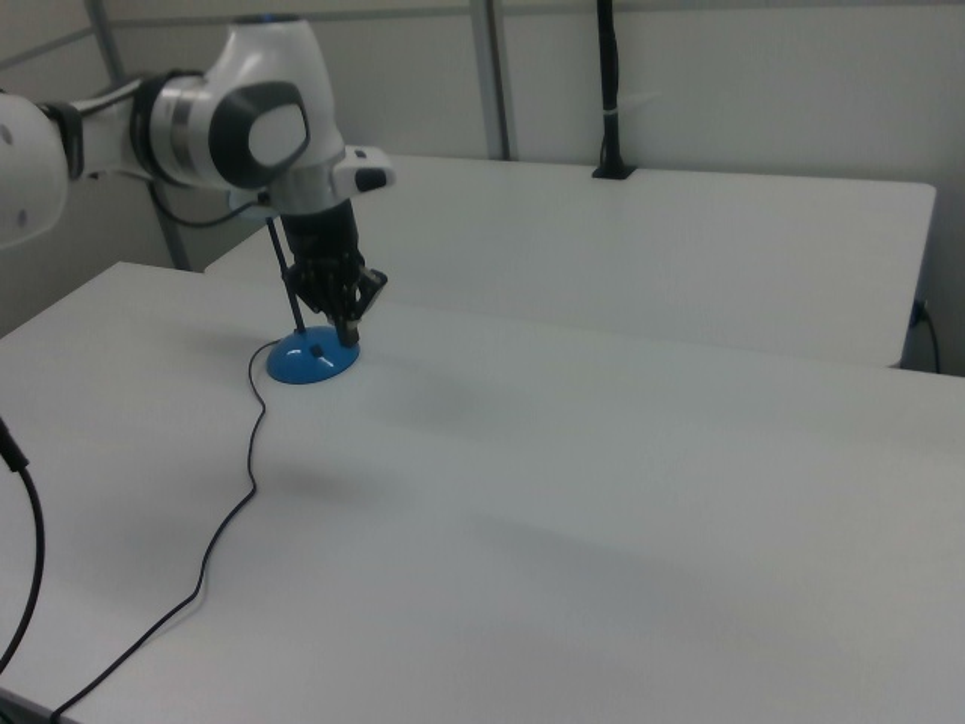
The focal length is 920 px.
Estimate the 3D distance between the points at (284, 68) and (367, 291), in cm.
24.6
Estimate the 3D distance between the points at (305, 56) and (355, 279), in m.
0.24
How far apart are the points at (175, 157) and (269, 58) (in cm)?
12.3
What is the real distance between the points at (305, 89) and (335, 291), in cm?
22.4
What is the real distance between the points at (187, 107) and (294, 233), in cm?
18.1
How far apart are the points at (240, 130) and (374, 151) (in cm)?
19.5
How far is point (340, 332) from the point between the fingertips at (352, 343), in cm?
2.4
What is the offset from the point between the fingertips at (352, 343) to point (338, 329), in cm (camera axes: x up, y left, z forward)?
1.5, 1.3, -1.9
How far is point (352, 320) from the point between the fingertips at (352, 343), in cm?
3.9
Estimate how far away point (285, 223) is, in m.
0.94
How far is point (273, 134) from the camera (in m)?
0.81
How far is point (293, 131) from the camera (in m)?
0.83
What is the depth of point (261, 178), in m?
0.83
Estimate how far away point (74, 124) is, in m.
0.78
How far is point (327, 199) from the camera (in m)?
0.92
